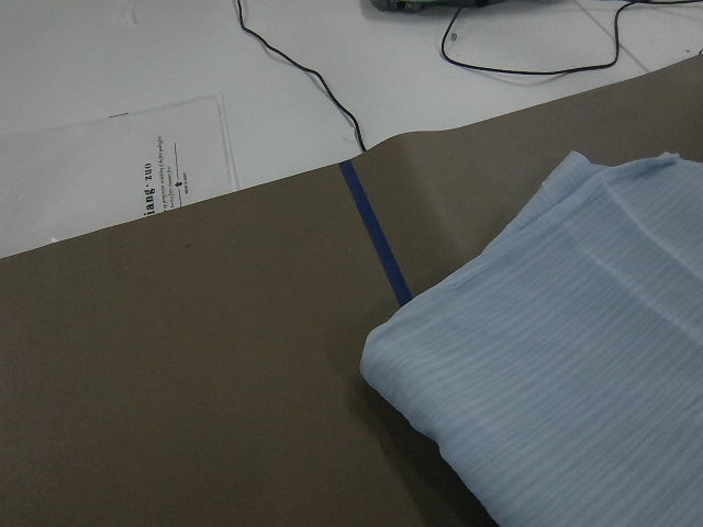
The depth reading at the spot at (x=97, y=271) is 0.371 m.
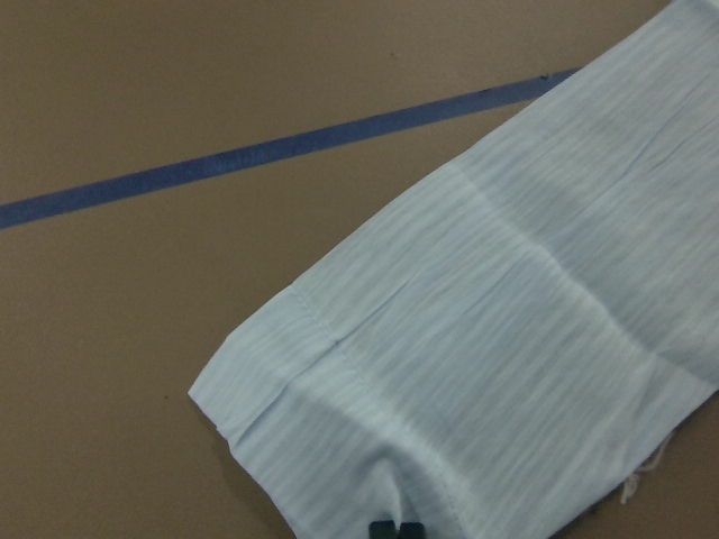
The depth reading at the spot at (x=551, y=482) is 0.161 m.
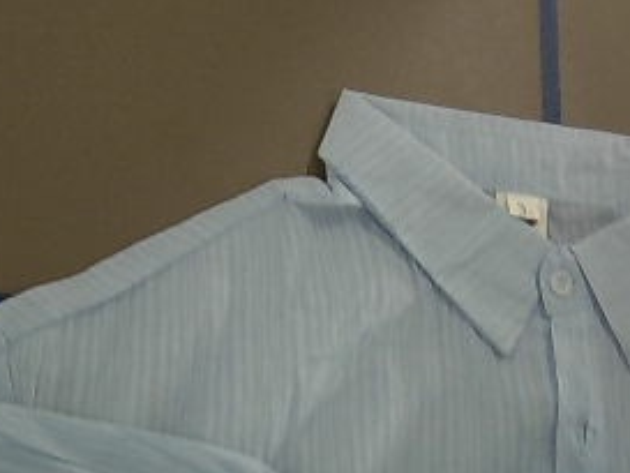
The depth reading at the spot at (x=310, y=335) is 0.447 m.
